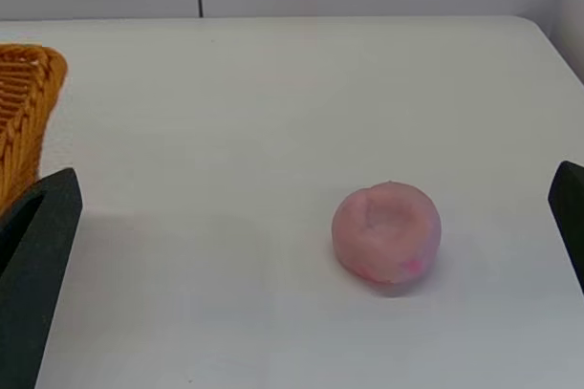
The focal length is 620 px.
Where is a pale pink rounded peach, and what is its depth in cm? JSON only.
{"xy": [385, 220], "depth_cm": 33.8}
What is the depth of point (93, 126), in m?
0.490
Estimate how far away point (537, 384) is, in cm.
28.8
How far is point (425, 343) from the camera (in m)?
0.310
